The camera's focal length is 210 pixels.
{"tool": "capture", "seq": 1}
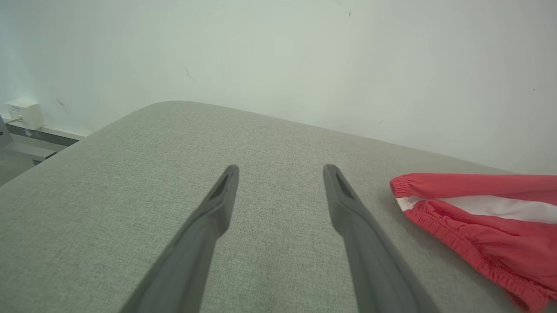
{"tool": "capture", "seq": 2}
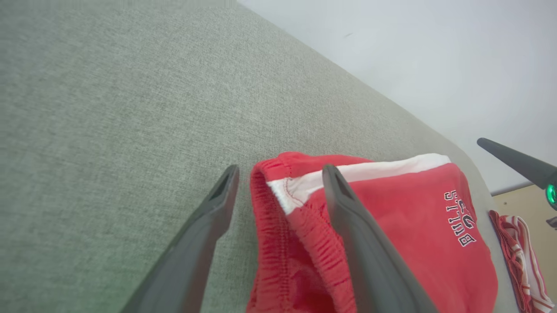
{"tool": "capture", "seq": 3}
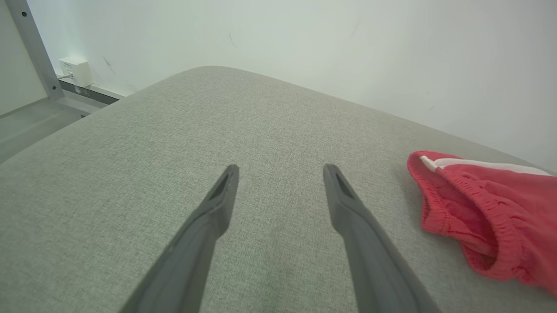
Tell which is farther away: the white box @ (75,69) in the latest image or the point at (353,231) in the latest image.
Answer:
the white box @ (75,69) in the latest image
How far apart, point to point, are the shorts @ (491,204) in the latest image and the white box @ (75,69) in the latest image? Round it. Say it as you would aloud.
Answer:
one hundred fourteen centimetres
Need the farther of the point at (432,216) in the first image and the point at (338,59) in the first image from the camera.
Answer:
the point at (338,59) in the first image
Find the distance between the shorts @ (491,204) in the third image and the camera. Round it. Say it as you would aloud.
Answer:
seventeen centimetres
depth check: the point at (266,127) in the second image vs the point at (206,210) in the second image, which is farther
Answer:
the point at (266,127) in the second image
